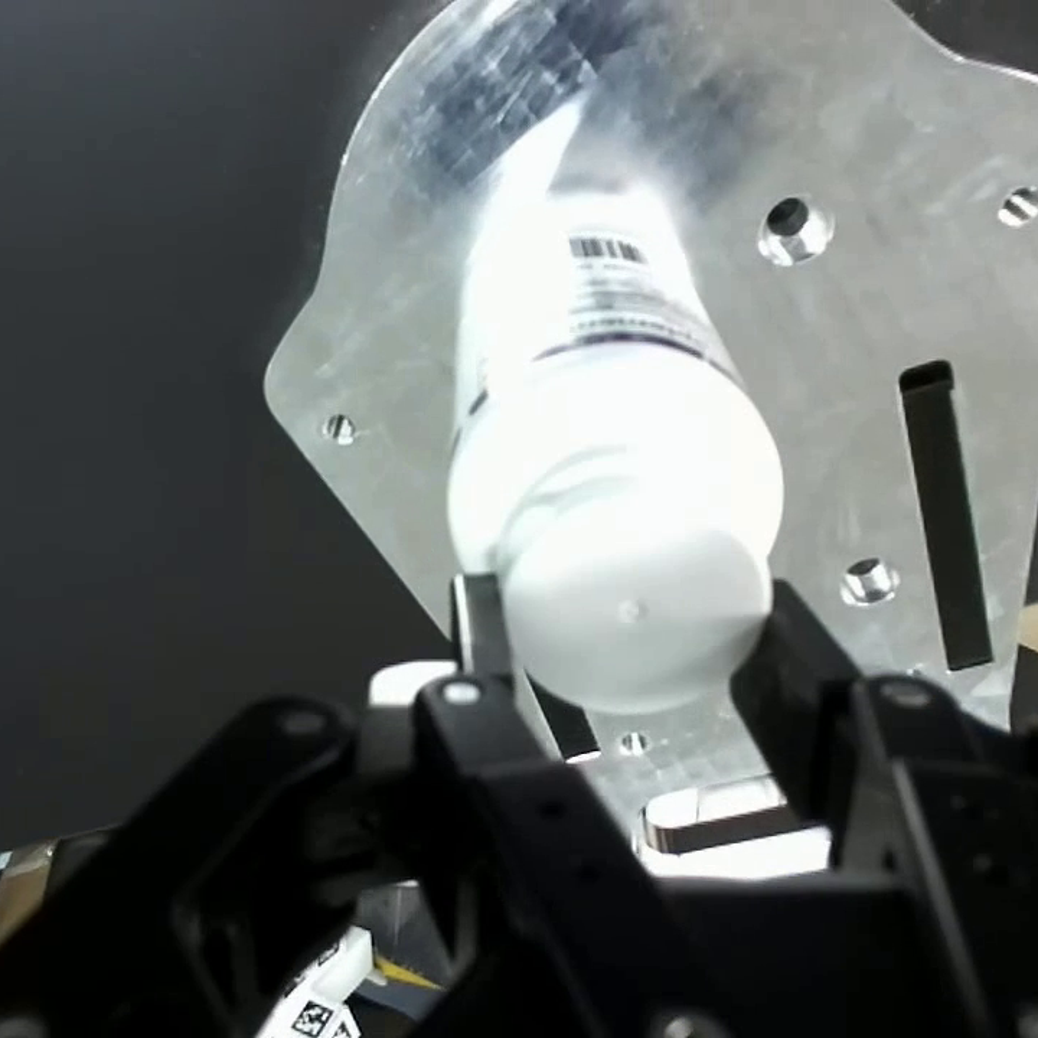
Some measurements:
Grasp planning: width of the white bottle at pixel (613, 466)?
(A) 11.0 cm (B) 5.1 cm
B
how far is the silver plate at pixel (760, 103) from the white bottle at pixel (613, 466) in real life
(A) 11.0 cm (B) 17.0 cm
A
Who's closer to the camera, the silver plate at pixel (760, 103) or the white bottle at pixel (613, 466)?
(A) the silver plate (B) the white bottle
B
